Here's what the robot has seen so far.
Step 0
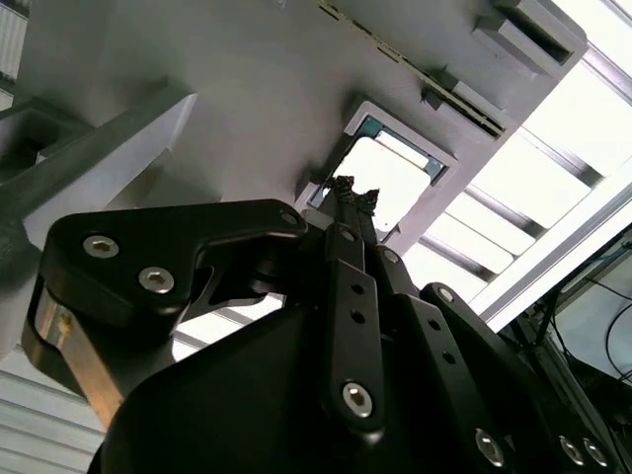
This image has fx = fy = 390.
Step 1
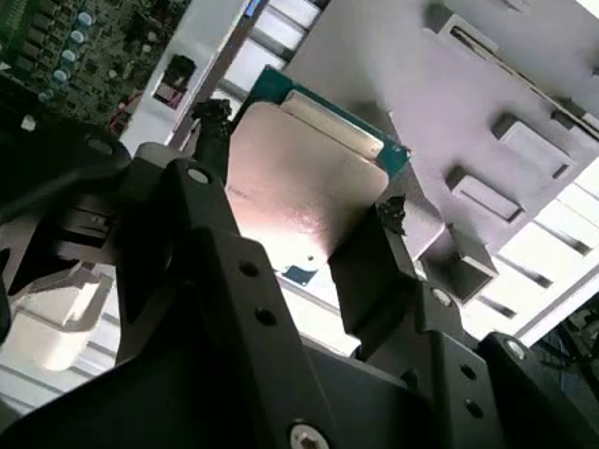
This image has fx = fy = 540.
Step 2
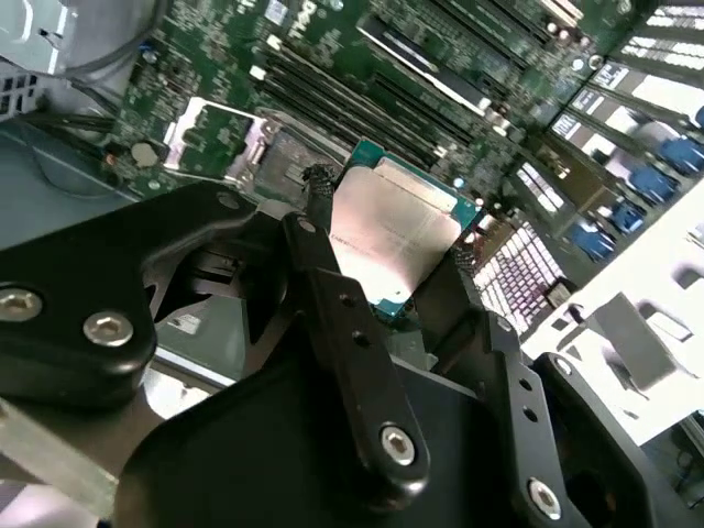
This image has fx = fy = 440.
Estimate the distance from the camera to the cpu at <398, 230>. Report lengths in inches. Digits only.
6
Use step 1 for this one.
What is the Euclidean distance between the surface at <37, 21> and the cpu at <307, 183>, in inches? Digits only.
10
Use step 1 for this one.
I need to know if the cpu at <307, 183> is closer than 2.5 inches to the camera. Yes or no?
no
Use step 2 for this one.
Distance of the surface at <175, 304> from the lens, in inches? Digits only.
4
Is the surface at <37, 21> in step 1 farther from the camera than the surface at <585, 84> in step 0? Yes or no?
yes
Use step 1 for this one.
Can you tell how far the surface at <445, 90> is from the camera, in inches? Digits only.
14
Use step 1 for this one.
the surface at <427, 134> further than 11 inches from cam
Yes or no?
yes
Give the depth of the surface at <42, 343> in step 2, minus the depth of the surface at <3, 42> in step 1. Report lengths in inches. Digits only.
-11
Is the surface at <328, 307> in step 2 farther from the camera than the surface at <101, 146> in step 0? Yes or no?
no
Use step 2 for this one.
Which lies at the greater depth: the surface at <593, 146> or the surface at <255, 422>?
surface at <593, 146>
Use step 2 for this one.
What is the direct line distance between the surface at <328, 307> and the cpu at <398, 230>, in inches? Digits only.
3
